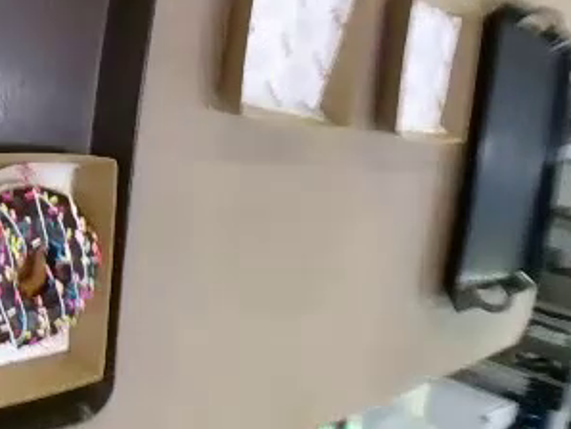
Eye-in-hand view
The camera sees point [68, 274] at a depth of 38.8 cm.
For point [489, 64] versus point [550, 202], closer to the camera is point [489, 64].
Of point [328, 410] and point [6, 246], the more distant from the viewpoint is point [328, 410].
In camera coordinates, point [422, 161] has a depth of 73.6 cm.
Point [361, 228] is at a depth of 67.4 cm.
